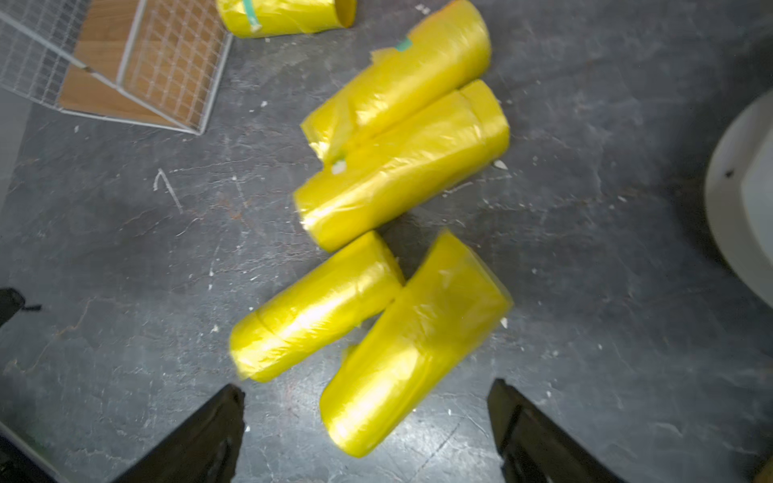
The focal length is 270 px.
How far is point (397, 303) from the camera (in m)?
0.17
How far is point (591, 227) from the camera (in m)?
0.18
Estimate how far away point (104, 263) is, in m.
0.33
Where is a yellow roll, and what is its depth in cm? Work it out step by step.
Position in the image: (447, 310)
Edges: (339, 447), (482, 262)
Size in pixels = sqrt((482 - 339)^2 + (447 - 262)^2) = 234 px
Real size ≈ 13.0 cm
Depth = focal length * real size / size in pixels = 270 * 13.0 / 234 = 15.0 cm
